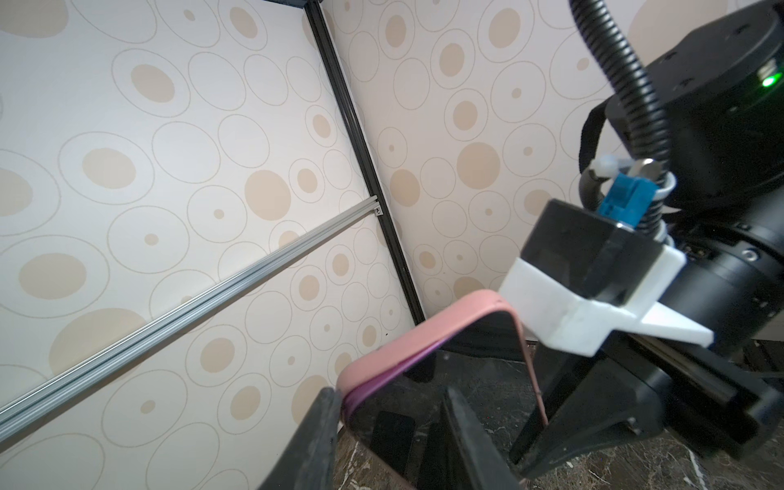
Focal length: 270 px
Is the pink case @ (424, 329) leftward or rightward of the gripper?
right

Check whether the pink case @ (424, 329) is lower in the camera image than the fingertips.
no

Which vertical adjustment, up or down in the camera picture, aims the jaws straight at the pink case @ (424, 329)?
up

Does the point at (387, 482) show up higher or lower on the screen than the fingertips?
lower

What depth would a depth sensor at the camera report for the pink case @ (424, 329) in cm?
9.9

